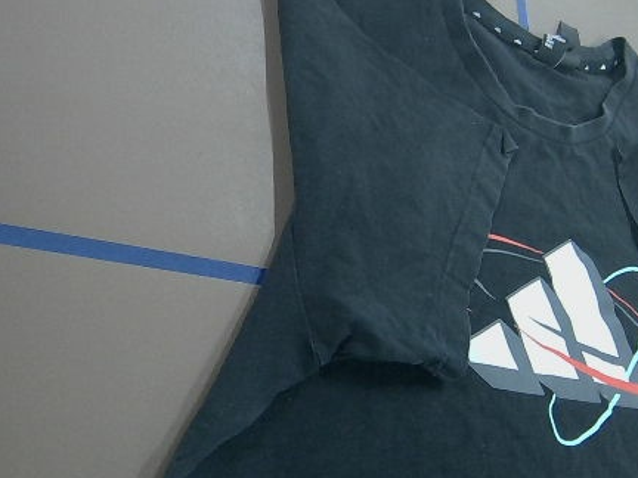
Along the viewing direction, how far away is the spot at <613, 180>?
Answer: 55.5 cm
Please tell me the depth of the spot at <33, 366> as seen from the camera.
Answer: 30.5 cm
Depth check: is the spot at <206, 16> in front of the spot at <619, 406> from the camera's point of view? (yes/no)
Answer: Yes
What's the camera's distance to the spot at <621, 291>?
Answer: 51.9 cm
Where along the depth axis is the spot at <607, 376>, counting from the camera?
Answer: 48.6 cm
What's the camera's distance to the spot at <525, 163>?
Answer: 50.9 cm
